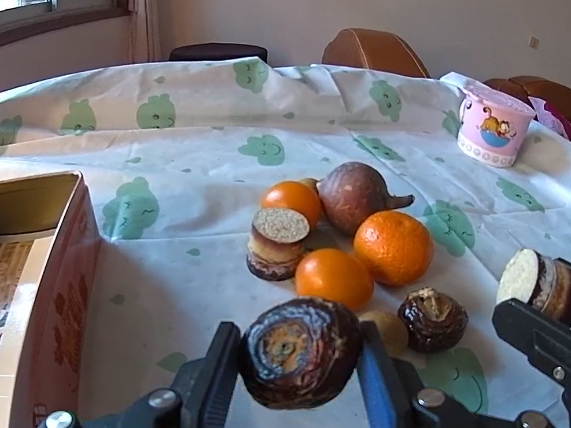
To carry the small wrinkled dark fruit at (298, 356) over to the pink cartoon cup, should the arm head toward the left side of the frame?
1. no 2. yes
1.

Trimming a strip off just one side edge, which side, right or left, would you crop to cut out the small wrinkled dark fruit at (298, 356) but keep the pink cartoon cup?
1. right 2. left
2.

If the pink cartoon cup is ranked as less distant from the camera than the small wrinkled dark fruit at (298, 356), is that ranking correct or wrong?
1. correct 2. wrong
2.

If a radar at the camera scanned the scene, which of the pink cartoon cup or the small wrinkled dark fruit at (298, 356) would give the longer echo delay?
1. the pink cartoon cup 2. the small wrinkled dark fruit
1.

